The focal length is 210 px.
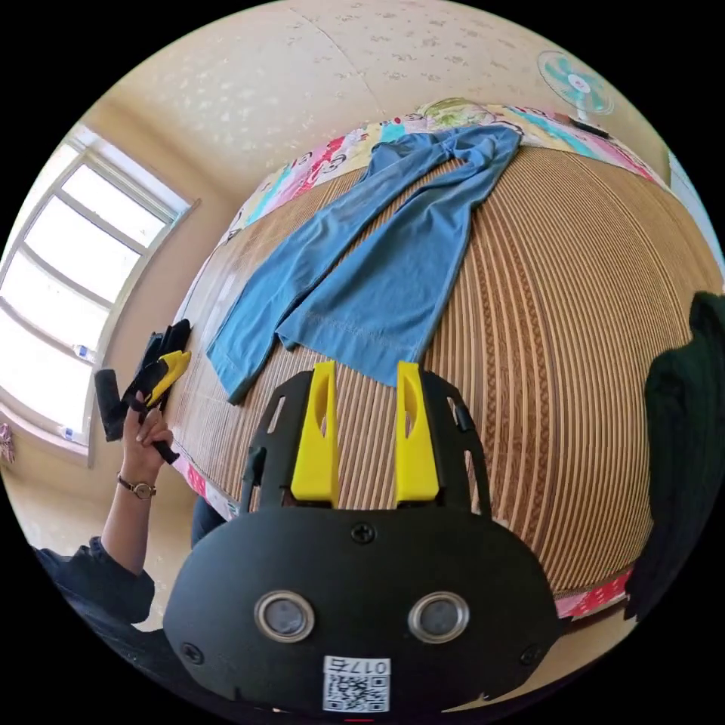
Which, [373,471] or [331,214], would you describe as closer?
[373,471]

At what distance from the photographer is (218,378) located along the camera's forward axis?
1.158ft

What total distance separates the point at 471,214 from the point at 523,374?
23.6cm

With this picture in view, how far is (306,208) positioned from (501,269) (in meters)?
0.50

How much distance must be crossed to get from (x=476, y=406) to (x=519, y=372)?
4.9 cm

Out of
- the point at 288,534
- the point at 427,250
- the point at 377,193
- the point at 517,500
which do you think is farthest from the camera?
the point at 377,193

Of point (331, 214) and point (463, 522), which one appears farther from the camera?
point (331, 214)

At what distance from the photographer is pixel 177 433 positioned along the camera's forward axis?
15.11 inches

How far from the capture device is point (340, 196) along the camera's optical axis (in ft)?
1.27

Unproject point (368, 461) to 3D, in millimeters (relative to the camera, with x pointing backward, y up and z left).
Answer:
(-185, -84, -9)

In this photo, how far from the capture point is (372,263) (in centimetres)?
26.1

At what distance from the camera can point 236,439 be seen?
0.898 ft

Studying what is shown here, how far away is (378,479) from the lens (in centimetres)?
17.4

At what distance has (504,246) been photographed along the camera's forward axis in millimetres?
190

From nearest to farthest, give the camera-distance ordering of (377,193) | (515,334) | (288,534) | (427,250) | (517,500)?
1. (288,534)
2. (517,500)
3. (515,334)
4. (427,250)
5. (377,193)

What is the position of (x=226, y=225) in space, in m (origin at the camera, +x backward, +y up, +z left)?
(-1.164, 1.066, 0.984)

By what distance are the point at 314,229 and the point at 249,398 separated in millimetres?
351

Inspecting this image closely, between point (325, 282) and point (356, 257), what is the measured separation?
0.184 feet

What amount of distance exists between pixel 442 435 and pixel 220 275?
775mm

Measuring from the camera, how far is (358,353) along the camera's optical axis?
22.7 cm

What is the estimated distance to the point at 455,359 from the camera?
0.18 m

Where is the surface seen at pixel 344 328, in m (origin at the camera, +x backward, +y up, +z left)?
(-0.246, 0.048, 0.017)

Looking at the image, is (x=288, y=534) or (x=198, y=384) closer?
(x=288, y=534)
